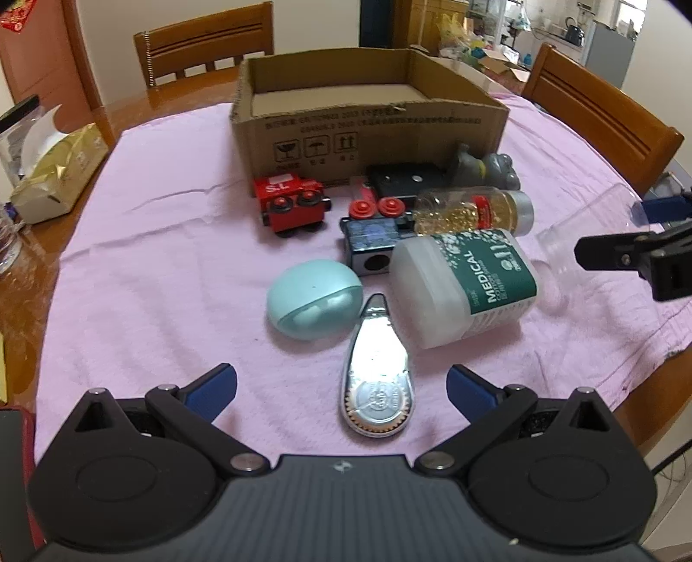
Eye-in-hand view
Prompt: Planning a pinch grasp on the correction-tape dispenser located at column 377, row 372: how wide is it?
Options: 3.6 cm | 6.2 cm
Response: 3.6 cm

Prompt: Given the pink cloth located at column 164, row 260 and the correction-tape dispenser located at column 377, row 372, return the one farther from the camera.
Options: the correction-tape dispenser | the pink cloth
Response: the pink cloth

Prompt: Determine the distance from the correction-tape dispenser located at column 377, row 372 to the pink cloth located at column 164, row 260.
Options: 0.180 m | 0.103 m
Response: 0.180 m

